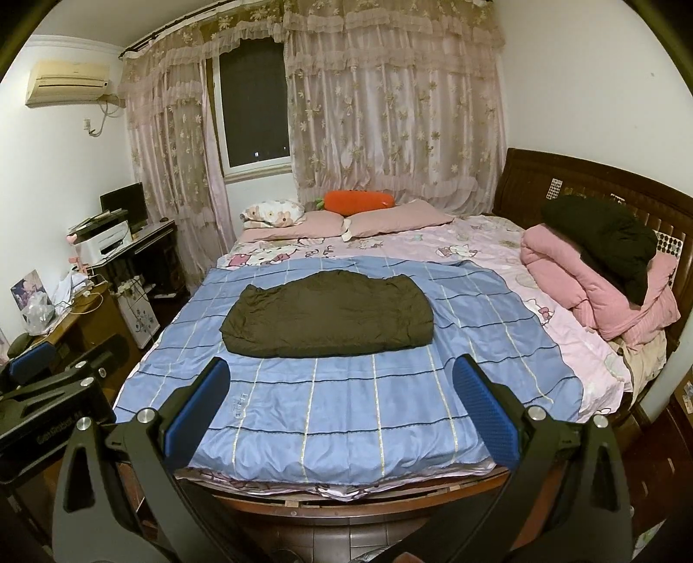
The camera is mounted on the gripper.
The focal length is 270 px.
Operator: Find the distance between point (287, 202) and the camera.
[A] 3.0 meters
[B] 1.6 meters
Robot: B
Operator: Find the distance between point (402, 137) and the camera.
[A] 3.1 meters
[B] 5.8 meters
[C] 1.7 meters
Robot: C
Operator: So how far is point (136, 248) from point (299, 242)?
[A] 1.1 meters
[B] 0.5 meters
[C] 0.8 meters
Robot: A
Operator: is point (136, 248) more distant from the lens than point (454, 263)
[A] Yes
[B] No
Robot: A
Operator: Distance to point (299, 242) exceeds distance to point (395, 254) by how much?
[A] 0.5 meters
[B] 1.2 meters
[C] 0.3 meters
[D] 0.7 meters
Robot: C
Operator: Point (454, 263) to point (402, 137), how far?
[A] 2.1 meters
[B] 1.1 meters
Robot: B
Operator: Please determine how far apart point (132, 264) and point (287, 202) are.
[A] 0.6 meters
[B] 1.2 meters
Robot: B
